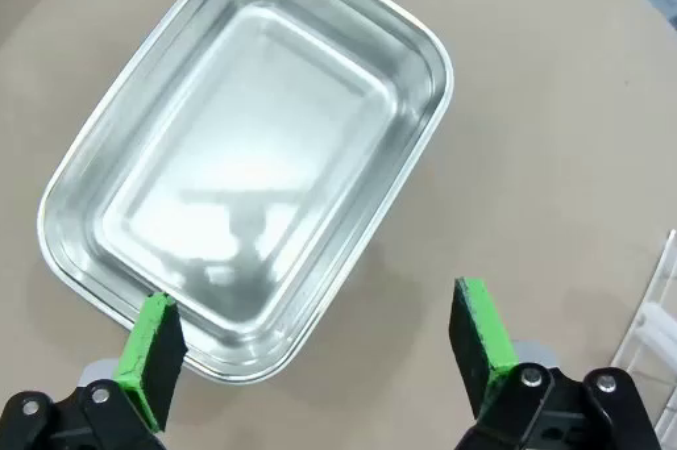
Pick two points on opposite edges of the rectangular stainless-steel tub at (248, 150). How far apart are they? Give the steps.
True span ≈ 12.8 cm
Edges: (120, 75), (370, 234)
Span in the image = √((370 - 120)² + (234 - 75)²) = 296 px
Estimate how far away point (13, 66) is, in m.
0.238
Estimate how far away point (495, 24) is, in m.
0.280
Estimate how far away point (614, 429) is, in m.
0.071
